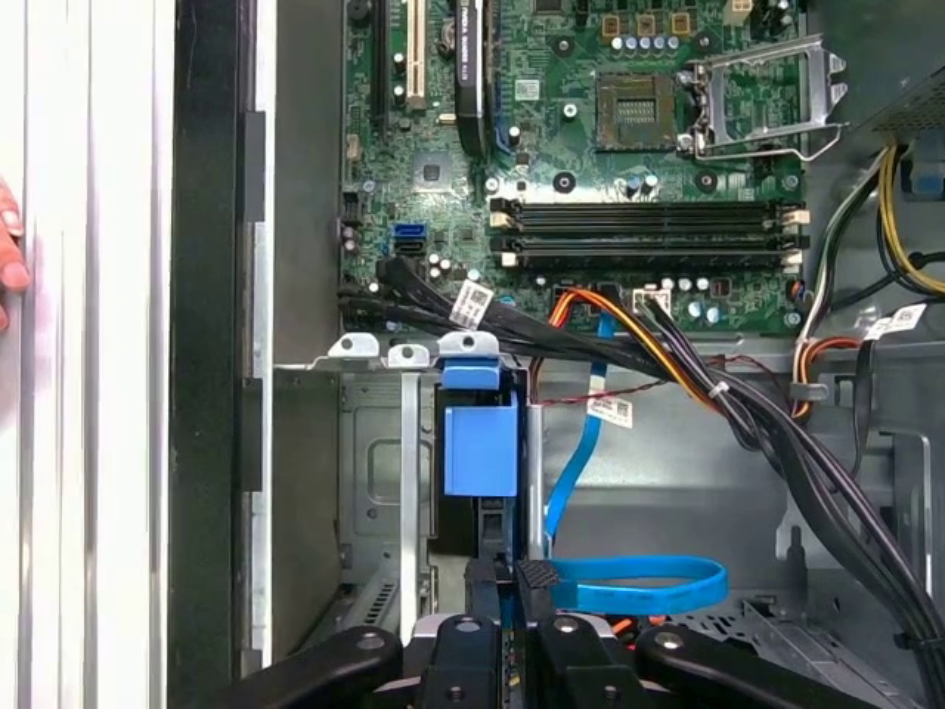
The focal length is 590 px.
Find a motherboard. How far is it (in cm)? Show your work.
Pixel: (526, 136)
Endpoints: (343, 167), (801, 167)
Size in the image = 801 - 343 = 458 px
Actual size: about 24.5 cm
Depth = focal length * actual size / size in the image = 590 * 24.5 / 458 = 31.6 cm
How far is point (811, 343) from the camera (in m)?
0.289
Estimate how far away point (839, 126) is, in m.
0.281
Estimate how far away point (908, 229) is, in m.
0.314
